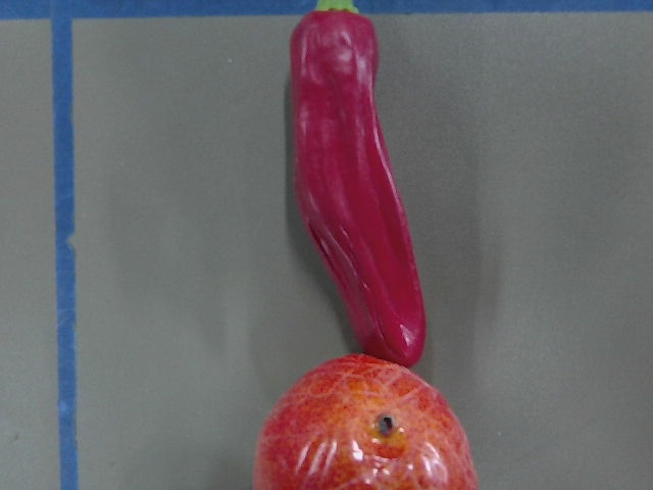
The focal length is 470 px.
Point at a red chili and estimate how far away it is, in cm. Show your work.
Location: (345, 189)
Opposite edges: (297, 197), (391, 180)
Span in the image = √((391 − 297)² + (197 − 180)²) = 96 px
True span ≈ 3.5 cm
Distance from the camera = focal length × true span ÷ span in the image = 470 × 3.5 ÷ 96 = 17.1 cm
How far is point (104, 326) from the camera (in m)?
0.22
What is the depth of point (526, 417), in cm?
20.1
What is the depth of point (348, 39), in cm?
15.9
